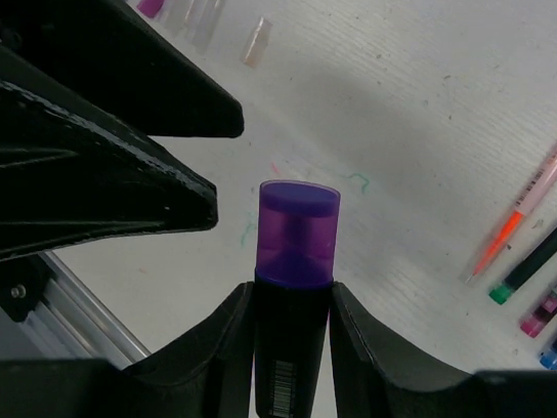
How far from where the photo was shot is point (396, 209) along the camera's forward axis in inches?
10.07

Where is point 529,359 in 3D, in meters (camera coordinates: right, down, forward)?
(0.150, 0.090, 0.231)

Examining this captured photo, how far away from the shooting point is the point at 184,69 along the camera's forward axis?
0.130 meters

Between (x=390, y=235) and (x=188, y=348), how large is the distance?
198 mm

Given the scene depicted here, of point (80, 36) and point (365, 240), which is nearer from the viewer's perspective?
point (80, 36)

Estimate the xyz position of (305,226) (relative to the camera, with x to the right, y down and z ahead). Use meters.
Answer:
(0.008, 0.005, 0.122)

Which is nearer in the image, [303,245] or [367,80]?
[303,245]

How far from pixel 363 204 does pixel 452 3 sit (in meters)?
0.131

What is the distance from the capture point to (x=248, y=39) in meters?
0.288

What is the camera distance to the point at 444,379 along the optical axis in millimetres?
65

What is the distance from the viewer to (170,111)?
0.139 meters

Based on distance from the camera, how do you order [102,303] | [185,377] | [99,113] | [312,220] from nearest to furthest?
[185,377], [99,113], [312,220], [102,303]

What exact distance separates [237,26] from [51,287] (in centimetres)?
29.5

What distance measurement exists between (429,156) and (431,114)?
26mm

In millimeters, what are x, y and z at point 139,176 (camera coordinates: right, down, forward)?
(-32, -7, 95)

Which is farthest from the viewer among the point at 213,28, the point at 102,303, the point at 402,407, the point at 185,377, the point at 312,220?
the point at 102,303

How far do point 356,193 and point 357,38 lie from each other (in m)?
0.099

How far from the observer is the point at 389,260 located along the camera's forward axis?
0.260 metres

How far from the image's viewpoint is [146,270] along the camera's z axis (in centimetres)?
34.4

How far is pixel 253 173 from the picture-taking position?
0.295 meters

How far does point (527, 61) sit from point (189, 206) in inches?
8.53

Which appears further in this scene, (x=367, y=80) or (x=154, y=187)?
(x=367, y=80)

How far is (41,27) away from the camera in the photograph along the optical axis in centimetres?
12.5
